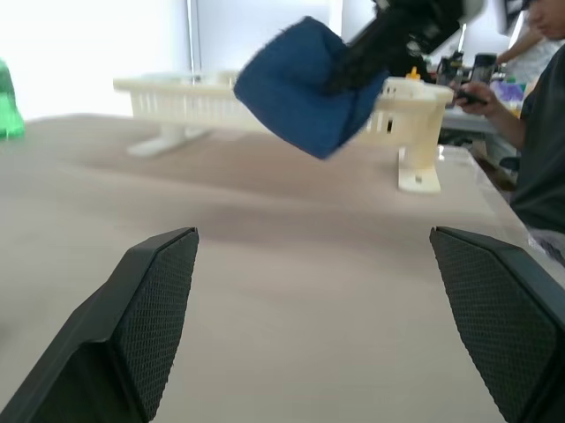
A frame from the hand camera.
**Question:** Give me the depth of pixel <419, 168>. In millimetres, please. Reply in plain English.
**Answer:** Pixel <419, 168> sits 451 millimetres from the camera.

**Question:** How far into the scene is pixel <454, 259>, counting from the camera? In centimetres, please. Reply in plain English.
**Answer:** Looking through the camera, pixel <454, 259> is about 8.7 centimetres away.

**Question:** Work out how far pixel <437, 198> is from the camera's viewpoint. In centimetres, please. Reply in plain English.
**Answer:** The camera sees pixel <437, 198> at a depth of 38.5 centimetres.

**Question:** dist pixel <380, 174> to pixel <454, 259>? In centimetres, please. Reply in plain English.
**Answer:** The direct distance between pixel <380, 174> and pixel <454, 259> works out to 38.7 centimetres.

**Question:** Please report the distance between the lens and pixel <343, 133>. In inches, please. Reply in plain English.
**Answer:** Pixel <343, 133> is at a depth of 10.9 inches.

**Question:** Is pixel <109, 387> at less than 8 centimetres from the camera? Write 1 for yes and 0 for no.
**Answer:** 1

